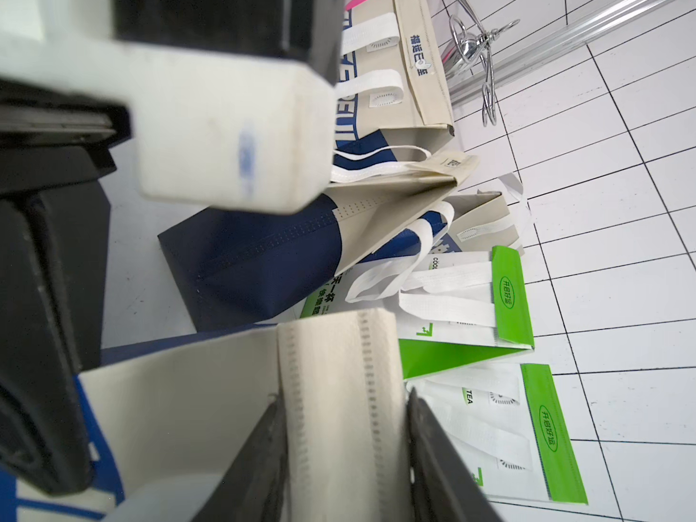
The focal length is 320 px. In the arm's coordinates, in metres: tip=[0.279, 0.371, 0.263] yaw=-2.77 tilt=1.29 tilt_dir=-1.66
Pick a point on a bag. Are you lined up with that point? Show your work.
Bag: pixel (248, 262)
Spot straight below the gripper: (347, 418)
Error right in the image ≈ 0.060 m (as if seen from straight overhead; perspective puts the point's pixel left of the landing spot)
Error up in the image ≈ 0.115 m
Image right, in the arm's axes = (cos(yaw), sin(yaw)) = (cos(-2.77), sin(-2.77)) = (-0.932, -0.363)
Image up, in the arm's axes = (-sin(yaw), cos(yaw)) = (0.363, -0.932)
Move = error right · image right + error up · image up = 0.060 · (-0.932, -0.363) + 0.115 · (0.363, -0.932) = (-0.014, -0.129) m
New position = tip + move = (0.279, 0.371) + (-0.014, -0.129) = (0.265, 0.242) m
Distance to move = √((-0.014)² + (-0.129)²) = 0.130 m
Lined up (within 0.02 m)? 0.130 ≥ 0.02, so no
